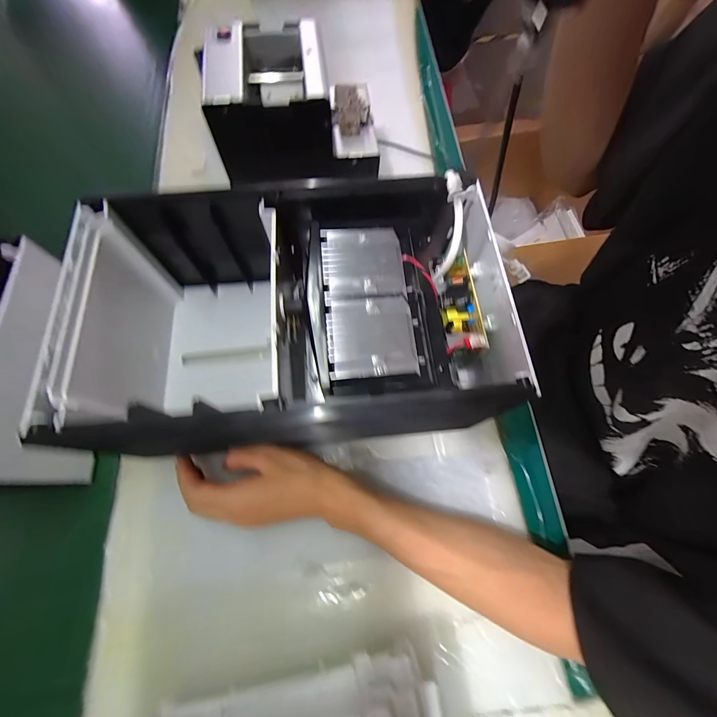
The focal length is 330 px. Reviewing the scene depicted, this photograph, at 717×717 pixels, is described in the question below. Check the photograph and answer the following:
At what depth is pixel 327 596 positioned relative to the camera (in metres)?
0.298

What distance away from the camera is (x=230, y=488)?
0.269 m

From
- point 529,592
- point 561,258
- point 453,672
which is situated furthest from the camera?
point 561,258

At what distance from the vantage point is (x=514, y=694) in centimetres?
27.3

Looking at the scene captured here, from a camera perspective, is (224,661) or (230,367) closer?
(224,661)

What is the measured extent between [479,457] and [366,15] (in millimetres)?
779

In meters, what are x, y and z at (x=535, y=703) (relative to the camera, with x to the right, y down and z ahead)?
(0.145, 0.282, 0.270)

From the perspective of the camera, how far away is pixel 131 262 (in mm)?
314

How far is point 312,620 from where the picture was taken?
0.288 meters

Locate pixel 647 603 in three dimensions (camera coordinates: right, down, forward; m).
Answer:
(0.184, 0.155, 0.210)

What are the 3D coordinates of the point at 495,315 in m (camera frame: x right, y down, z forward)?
(0.116, -0.037, 0.282)

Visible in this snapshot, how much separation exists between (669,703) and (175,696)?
324 mm

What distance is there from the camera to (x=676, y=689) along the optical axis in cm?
18.7

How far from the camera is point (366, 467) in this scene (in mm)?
334

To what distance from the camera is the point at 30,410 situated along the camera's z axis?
21.7 cm

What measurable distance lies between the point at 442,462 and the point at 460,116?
1925mm

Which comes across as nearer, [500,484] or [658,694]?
[658,694]

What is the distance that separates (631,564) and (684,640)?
0.054 m

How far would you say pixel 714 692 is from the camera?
0.565 ft

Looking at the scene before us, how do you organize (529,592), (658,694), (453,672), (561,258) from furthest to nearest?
(561,258) > (453,672) > (529,592) > (658,694)

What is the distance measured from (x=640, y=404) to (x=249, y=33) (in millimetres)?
522

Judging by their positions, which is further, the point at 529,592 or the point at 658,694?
the point at 529,592

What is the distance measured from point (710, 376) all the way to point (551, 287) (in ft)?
0.908
